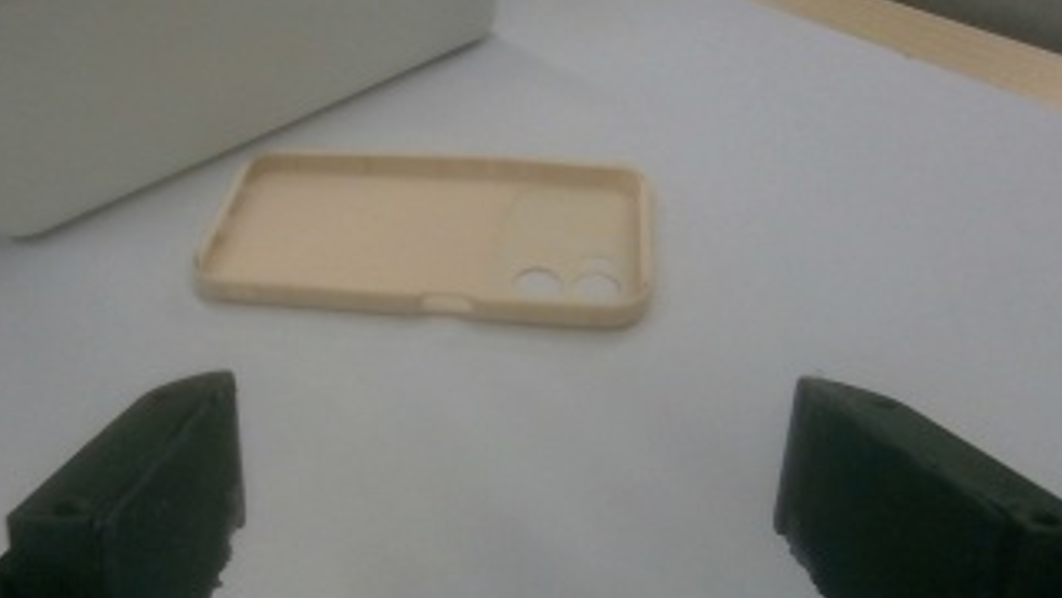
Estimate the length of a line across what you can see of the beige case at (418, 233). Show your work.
Physical span ≈ 16.7 cm
Edge pixels: (219, 219), (650, 250)
Apparent span = √((650 - 219)² + (250 - 219)²) = 432 px
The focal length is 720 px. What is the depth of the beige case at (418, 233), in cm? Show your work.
Depth = focal length · physical span / apparent span = 720 · 16.7 / 432 = 27.8 cm
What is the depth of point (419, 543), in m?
0.20
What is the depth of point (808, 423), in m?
0.09
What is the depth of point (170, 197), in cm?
30.4
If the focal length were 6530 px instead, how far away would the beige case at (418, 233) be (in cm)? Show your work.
Depth = focal length · physical span / apparent span = 6530 · 16.7 / 432 = 252.4 cm
